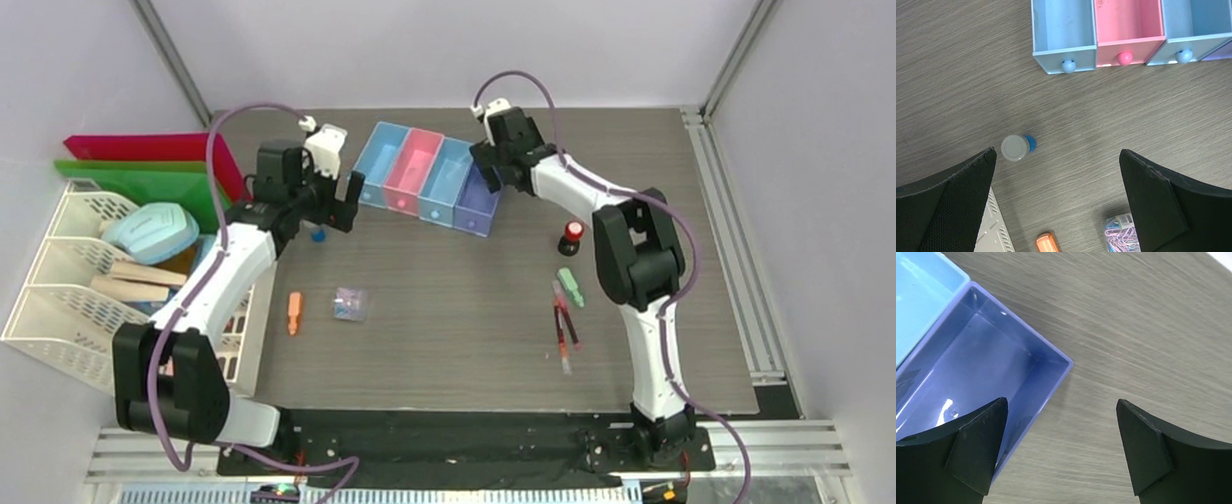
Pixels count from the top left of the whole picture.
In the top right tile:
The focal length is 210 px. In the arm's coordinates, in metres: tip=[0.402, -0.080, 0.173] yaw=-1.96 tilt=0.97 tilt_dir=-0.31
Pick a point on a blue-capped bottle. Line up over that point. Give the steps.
Blue-capped bottle: pixel (1017, 147)
Spot straight below the gripper: (1073, 148)
Offset right in the image: about -0.062 m
Offset up in the image: about 0.003 m
Image right, in the arm's axes = (cos(yaw), sin(yaw)) = (cos(-1.96), sin(-1.96)) = (-0.379, -0.925)
Image up, in the arm's axes = (-sin(yaw), cos(yaw)) = (0.925, -0.379)
Move = offset right * image right + offset up * image up = -0.062 * (-0.379, -0.925) + 0.003 * (0.925, -0.379) = (0.026, 0.056) m
Target = tip + move = (0.402, -0.080) + (0.026, 0.056) = (0.428, -0.024) m
Distance to move = sqrt(0.026^2 + 0.056^2) = 0.062 m
Lined up before moving (within 0.02 m)? 0.062 >= 0.02, so no
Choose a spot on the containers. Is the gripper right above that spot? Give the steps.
Containers: pixel (1065, 51)
Spot straight below the gripper: (1073, 148)
Offset right in the image: about -0.003 m
Offset up in the image: about 0.110 m
Image right, in the arm's axes = (cos(yaw), sin(yaw)) = (cos(-1.96), sin(-1.96)) = (-0.379, -0.925)
Image up, in the arm's axes = (-sin(yaw), cos(yaw)) = (0.925, -0.379)
Move = offset right * image right + offset up * image up = -0.003 * (-0.379, -0.925) + 0.110 * (0.925, -0.379) = (0.103, -0.039) m
Target = tip + move = (0.402, -0.080) + (0.103, -0.039) = (0.505, -0.119) m
Distance to move = sqrt(0.103^2 + (-0.039)^2) = 0.110 m
Lined up (within 0.02 m)? 0.110 >= 0.02, so no
